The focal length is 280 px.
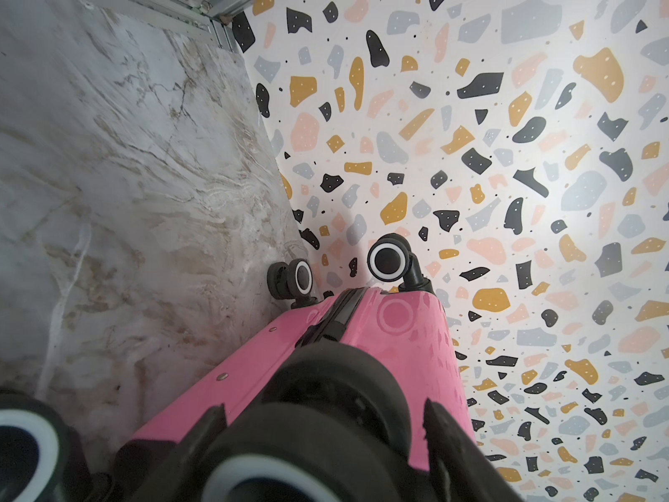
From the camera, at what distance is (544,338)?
1.758ft

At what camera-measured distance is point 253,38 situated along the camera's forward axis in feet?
1.480

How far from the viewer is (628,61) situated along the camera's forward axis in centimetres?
37.7

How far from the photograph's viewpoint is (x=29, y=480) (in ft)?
0.341

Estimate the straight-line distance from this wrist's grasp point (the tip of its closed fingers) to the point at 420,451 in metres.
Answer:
0.045

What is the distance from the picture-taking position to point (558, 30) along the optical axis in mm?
380

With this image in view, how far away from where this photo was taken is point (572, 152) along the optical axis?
0.424 meters

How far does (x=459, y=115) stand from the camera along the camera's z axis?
436 millimetres

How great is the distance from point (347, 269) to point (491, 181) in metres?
0.287

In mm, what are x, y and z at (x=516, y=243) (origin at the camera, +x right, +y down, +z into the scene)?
(308, -11, 487)

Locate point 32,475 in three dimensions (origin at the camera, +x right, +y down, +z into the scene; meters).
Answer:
(-0.120, 0.083, 0.105)

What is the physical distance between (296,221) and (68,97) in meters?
0.375

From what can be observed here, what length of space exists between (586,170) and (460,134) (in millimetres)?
186

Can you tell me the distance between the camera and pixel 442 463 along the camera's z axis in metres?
0.079

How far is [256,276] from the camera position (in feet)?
1.244

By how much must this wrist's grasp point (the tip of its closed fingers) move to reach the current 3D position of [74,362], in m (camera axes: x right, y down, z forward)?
(-0.167, 0.015, 0.082)

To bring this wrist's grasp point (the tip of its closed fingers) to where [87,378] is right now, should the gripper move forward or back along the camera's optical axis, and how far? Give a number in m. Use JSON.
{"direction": "forward", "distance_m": 0.088}

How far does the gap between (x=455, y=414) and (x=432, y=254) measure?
405mm

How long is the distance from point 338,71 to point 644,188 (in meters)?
0.476

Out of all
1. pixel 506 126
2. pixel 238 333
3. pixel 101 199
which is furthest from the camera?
pixel 506 126

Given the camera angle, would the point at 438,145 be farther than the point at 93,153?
Yes

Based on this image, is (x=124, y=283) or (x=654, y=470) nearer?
(x=124, y=283)

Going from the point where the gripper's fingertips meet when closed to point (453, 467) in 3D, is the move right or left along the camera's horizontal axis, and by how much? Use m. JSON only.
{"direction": "right", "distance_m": 0.034}

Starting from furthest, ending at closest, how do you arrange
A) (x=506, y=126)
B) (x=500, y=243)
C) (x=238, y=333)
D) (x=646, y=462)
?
(x=646, y=462) → (x=500, y=243) → (x=506, y=126) → (x=238, y=333)

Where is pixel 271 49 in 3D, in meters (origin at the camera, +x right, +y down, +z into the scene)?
(-0.101, -0.299, 0.453)

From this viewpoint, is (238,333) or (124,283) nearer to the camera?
(124,283)

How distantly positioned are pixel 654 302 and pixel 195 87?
0.745 m
